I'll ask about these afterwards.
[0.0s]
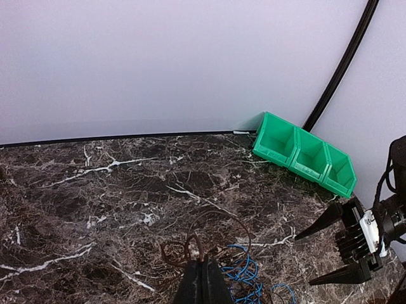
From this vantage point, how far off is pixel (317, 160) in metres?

~0.657 m.

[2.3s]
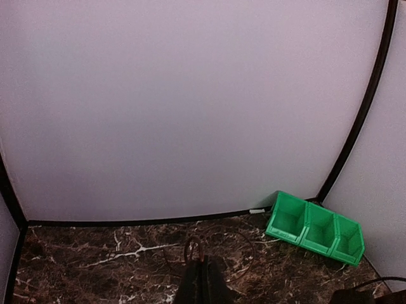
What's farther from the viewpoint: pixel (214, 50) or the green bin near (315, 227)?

The green bin near (315, 227).

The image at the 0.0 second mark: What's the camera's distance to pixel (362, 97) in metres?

~0.655 m.

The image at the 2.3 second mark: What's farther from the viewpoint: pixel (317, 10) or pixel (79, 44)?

Pixel (317, 10).

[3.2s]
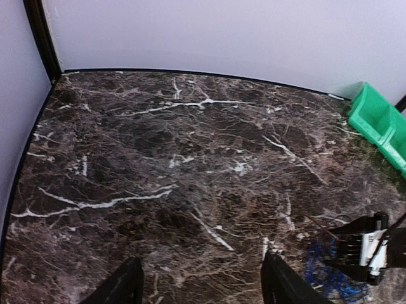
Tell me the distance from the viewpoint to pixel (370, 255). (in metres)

~0.166 m.

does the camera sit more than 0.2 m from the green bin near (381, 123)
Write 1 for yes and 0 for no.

1

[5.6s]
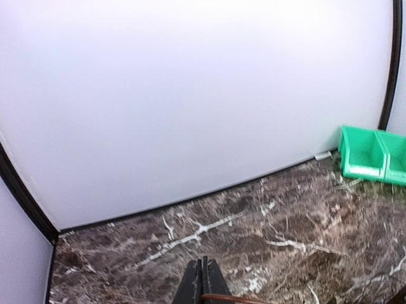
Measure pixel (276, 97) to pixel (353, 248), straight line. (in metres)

~0.370 m.

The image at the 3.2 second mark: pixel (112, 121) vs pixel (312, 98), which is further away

Pixel (312, 98).

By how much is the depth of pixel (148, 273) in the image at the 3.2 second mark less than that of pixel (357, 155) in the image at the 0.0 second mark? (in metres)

0.436 m.

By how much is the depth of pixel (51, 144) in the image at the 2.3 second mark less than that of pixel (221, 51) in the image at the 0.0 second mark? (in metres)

0.075 m.

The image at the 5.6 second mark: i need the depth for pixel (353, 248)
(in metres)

~0.322 m.

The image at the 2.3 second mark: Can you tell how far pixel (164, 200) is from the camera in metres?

~0.635 m.

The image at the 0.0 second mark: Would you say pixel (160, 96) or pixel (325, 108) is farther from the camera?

Pixel (325, 108).

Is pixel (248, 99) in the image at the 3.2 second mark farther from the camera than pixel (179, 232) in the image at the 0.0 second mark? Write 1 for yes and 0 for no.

1

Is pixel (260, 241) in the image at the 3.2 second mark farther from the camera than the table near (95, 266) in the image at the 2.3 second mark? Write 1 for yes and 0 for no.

0

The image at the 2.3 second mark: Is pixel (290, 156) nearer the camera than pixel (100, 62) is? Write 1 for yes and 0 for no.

0

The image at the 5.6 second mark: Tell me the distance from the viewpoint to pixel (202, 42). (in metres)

~0.369 m.

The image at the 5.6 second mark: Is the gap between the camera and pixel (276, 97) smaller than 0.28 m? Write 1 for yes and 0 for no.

0

